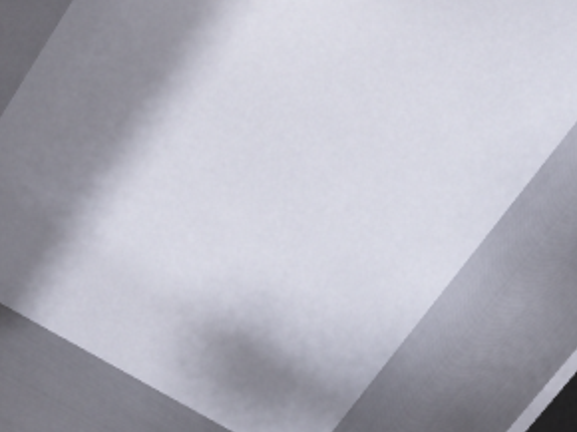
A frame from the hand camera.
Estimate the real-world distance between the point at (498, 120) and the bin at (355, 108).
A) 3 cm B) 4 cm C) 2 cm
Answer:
B
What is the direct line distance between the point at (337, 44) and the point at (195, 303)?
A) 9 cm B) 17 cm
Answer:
A
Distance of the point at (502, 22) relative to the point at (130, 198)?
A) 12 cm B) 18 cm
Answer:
A
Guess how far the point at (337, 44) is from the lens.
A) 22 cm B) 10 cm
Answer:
A
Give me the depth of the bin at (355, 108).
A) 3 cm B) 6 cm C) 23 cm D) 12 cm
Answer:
C
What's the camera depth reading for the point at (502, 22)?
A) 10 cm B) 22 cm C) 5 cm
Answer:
B
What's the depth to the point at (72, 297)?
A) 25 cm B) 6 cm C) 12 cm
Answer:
A
